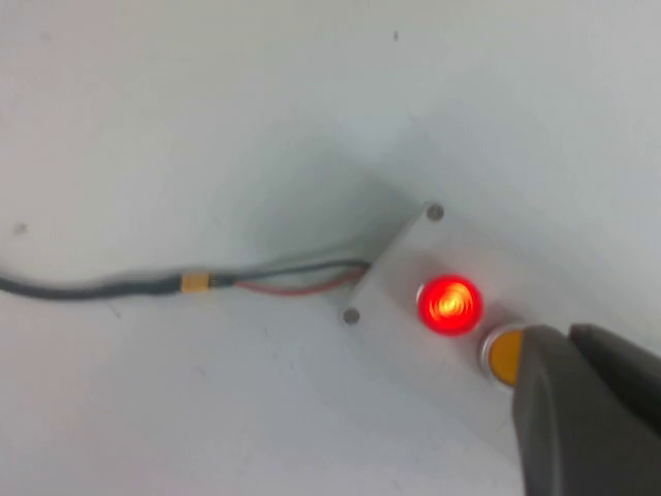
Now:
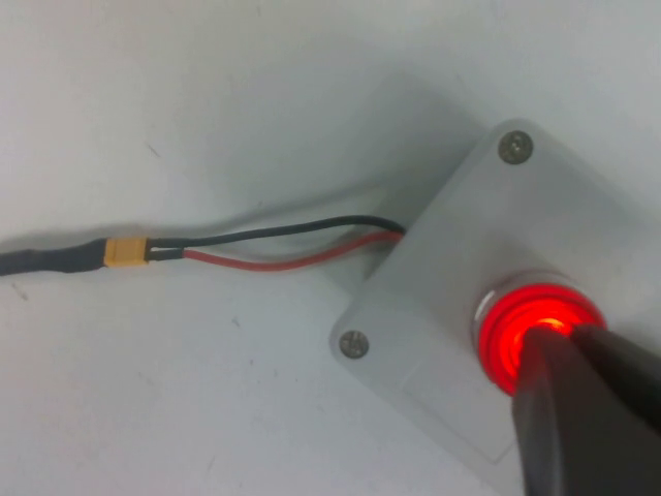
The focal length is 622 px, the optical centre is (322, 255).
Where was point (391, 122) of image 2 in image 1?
[369, 204]
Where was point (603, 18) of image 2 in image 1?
[490, 149]
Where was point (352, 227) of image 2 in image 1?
[340, 268]
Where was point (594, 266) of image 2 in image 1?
[476, 271]
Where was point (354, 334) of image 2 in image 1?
[351, 310]
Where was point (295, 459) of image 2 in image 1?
[302, 424]
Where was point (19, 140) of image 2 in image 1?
[125, 210]
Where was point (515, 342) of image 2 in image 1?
[436, 303]
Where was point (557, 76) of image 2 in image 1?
[465, 181]
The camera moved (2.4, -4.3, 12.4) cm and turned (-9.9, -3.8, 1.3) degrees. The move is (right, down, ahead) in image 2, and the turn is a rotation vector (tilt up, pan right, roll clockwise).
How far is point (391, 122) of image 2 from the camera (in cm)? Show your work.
Match in image 1: (369, 204)
Lens distortion: small
Corrected for the turn = (369, 204) rotated by (9.9, 3.8, -1.3) degrees = (410, 91)
Disparity in y = 91 - 122 = -31 px
Pixels from centre = 91 - 255 = -164 px
Depth = (focal length × move down - pixels from centre × move ahead) / disparity = (622 × (-4.3) - (-164) × 12.4) / (-31) = (-2674.6 - (-2033.6)) / (-31) = -641 / (-31) = 20.7 cm
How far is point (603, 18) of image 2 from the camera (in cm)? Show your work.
Match in image 1: (490, 149)
Lens distortion: small
Corrected for the turn = (490, 149) rotated by (9.9, 3.8, -1.3) degrees = (540, 26)
Disparity in x = 540 - 603 = -63 px
Pixels from centre = 540 - 322 = 218 px
Depth = (focal length × move right - pixels from centre × move ahead) / disparity = (622 × 2.4 - 218 × 12.4) / (-63) = (1492.8 - 2703.2) / (-63) = -1210.4 / (-63) = 19.2 cm
